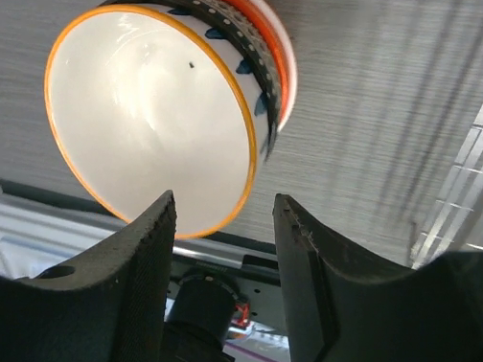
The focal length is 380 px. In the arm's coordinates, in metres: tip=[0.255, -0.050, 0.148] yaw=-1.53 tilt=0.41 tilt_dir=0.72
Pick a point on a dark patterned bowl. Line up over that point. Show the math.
Dark patterned bowl: pixel (241, 31)
Going straight down, the gripper lands at: (236, 180)
Gap right in the image ≈ -0.007 m
Gap up in the image ≈ 0.053 m
Image right, in the arm's axes = (cos(yaw), sin(yaw)) = (cos(-1.53), sin(-1.53)) = (0.041, -0.999)
Image up, in the arm's axes = (-sin(yaw), cos(yaw)) = (0.999, 0.041)
Move = gap right × image right + gap up × image up = -0.007 × (0.041, -0.999) + 0.053 × (0.999, 0.041) = (0.053, 0.009) m
Goal = tip + move = (0.255, -0.050) + (0.053, 0.009) = (0.308, -0.041) m
Distance to move = √(0.053² + 0.009²) = 0.054 m
Already lined up (within 0.02 m)? 0.054 ≥ 0.02, so no
